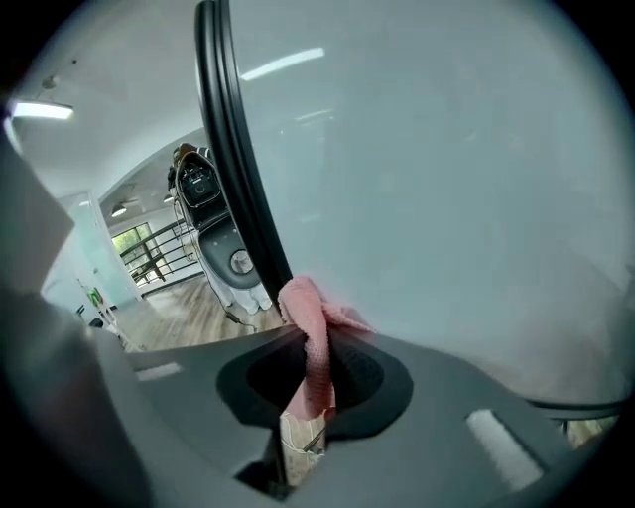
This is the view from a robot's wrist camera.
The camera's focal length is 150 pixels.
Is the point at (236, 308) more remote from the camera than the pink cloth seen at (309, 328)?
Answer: Yes
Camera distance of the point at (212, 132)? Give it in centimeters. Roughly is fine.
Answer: 7 cm
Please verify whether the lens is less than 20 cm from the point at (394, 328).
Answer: Yes
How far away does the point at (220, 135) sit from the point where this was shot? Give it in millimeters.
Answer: 75 mm
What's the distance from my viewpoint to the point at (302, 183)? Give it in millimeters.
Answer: 65 mm
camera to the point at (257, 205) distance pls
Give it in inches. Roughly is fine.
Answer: 4 in
